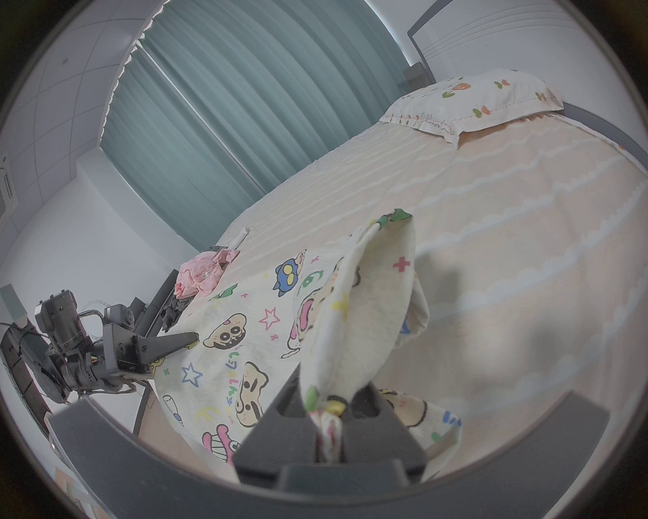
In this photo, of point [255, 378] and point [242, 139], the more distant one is point [242, 139].
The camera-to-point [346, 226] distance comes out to 0.30 meters.
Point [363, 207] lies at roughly 0.31 meters from the camera.
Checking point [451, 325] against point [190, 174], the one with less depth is point [451, 325].
